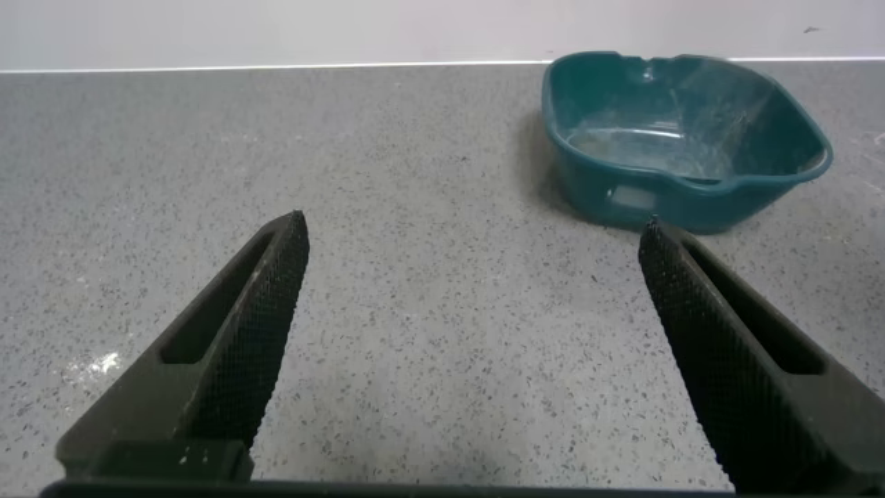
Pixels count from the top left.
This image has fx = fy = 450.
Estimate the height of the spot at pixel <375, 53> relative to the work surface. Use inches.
0.6 in
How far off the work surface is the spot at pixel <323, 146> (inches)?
0.0 in
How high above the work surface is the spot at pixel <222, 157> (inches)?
0.0 in
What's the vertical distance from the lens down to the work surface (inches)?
10.5 in
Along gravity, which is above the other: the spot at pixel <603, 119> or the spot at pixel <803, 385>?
the spot at pixel <803, 385>
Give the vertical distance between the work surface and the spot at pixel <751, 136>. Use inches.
1.7 in
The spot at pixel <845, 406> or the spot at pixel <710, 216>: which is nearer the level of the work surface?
the spot at pixel <710, 216>
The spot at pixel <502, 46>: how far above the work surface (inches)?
0.7 in
